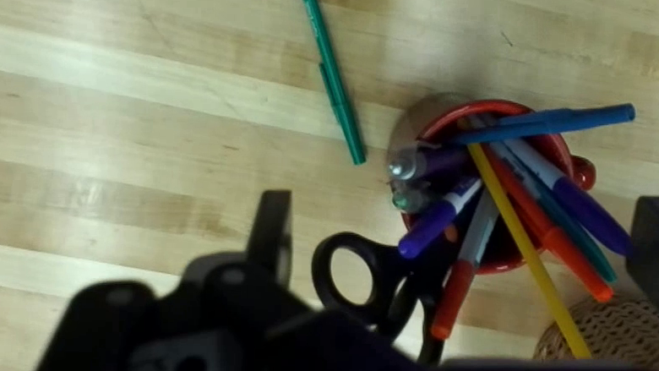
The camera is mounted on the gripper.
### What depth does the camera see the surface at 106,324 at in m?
0.101m

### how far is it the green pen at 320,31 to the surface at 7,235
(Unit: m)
0.227m

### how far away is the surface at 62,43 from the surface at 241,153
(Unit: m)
0.120m

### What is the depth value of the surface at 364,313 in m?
0.255m

